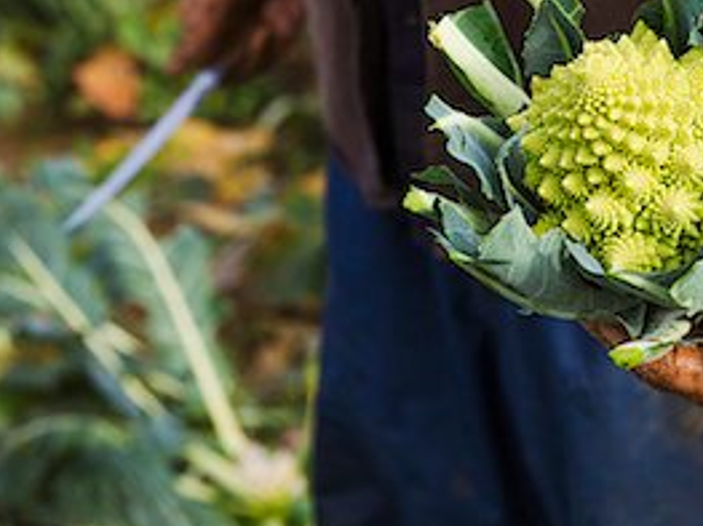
Operator: Need depth of the spot at (386, 348) from the camera.
A) 3.166 m
B) 0.798 m
C) 1.589 m
Robot: C
Operator: Is it more than 0.7 m from the camera to the knife?
A) Yes
B) No
Robot: A
Operator: Where along the depth axis is the green leafy plant @ (626, 132), counting from the camera?
A) 0.600 m
B) 1.032 m
C) 1.775 m
Robot: B
Operator: Which object, the spiral green florets or the spot at (535, 361), has more distance to the camera?
A) the spot at (535, 361)
B) the spiral green florets
Robot: A
Operator: What depth does the camera see the spot at (696, 295) at?
A) 1.847 m
B) 1.027 m
Robot: B
